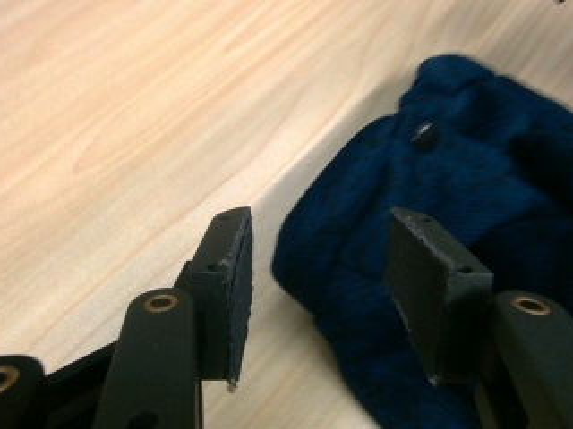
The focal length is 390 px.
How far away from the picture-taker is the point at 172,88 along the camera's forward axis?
0.201 meters

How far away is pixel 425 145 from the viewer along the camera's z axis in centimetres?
16.0

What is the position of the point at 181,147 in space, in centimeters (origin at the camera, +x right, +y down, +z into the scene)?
(-5.1, -3.2, 18.8)

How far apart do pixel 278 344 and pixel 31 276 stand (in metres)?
0.106

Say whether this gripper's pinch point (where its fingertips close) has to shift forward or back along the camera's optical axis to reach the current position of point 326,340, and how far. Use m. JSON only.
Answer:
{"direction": "forward", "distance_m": 0.038}

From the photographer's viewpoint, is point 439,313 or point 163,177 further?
point 163,177

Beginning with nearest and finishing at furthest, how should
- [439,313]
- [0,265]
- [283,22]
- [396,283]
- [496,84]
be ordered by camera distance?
[439,313] < [396,283] < [0,265] < [496,84] < [283,22]

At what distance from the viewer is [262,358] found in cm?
15.5

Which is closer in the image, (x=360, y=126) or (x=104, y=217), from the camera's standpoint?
(x=104, y=217)

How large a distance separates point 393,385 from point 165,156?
13.9cm

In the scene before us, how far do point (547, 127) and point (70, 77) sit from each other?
9.20 inches

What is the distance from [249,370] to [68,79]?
0.170 meters

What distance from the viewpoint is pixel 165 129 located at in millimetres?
191

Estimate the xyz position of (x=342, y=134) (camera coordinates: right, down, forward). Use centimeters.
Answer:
(2.9, -4.1, 19.8)

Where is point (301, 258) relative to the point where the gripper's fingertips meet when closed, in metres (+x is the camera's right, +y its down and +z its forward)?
(-0.004, 0.008, 0.023)

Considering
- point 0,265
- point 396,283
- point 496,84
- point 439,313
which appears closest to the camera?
point 439,313

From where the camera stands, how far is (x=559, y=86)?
0.224 metres

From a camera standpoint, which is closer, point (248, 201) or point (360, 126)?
point (248, 201)

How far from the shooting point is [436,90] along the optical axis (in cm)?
19.3

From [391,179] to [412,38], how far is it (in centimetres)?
12.7

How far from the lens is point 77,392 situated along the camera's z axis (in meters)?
0.063

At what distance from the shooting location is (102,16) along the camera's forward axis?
216mm

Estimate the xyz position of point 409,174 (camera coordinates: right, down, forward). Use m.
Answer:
(0.048, -0.016, 0.151)

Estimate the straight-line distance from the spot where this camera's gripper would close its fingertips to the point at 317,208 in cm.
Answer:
2.8

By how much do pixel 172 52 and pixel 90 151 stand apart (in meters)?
0.070

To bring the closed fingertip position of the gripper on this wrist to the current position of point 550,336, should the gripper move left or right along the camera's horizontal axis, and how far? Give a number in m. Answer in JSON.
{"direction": "right", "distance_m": 0.031}

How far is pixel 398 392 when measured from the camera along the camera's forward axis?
0.138 meters
